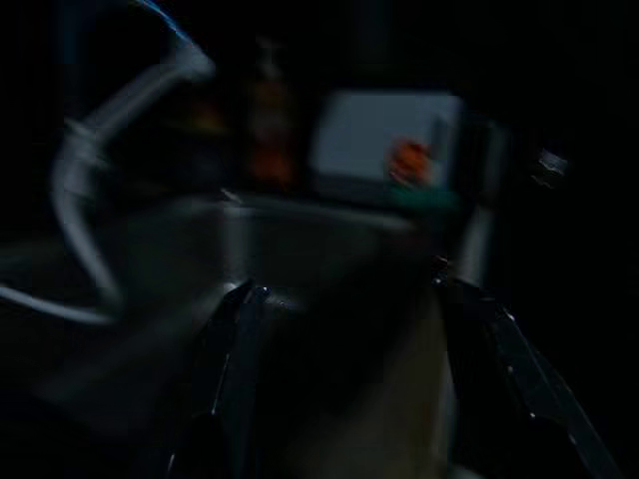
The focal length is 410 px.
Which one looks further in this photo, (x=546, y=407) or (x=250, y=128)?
(x=250, y=128)

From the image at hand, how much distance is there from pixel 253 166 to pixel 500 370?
2.640 feet

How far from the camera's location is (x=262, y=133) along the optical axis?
826 millimetres

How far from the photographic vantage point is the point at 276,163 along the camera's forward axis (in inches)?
33.18

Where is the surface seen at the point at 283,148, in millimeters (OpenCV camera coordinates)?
(-81, -185, 841)

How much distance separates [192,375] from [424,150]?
2.360ft

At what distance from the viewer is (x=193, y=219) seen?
70.4cm

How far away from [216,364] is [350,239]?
63.5cm

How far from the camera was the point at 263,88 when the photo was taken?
81.2cm

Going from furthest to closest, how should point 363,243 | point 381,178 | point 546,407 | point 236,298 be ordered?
point 381,178 > point 363,243 > point 236,298 > point 546,407

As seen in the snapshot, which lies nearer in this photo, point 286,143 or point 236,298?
point 236,298

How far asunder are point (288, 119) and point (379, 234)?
32.7cm

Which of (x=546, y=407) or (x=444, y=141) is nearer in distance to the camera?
(x=546, y=407)

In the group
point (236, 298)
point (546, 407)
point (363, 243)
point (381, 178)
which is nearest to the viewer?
point (546, 407)

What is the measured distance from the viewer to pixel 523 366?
71mm

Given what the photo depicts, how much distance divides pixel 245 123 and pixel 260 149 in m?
0.063

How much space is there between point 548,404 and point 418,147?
0.710m

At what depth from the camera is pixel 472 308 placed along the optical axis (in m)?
0.088

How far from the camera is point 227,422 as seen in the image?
0.070 metres

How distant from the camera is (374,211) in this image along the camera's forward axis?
70.8 cm

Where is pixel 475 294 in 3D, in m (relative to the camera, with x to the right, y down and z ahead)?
(0.035, 0.013, 0.092)

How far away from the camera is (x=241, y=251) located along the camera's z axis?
0.777m

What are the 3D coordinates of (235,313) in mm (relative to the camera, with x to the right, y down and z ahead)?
(-19, 16, 88)
